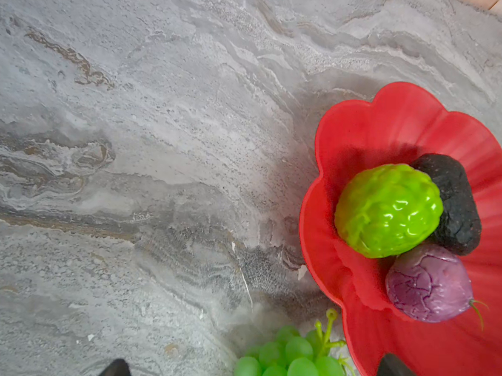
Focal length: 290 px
When adding a border on one side to centre the red bowl @ (467, 361), which side gets the border, right or left? Right
Judged from the camera's view, is the sentence 'the bumpy lime-green ball is not on the gripper's right' true or false? False
Is the bumpy lime-green ball less or more of a hazard to an arm working on the right side of the view than to one on the left? More
If the red bowl @ (467, 361) must end up exactly halfway across the photo, which way does it travel, right or left? Left
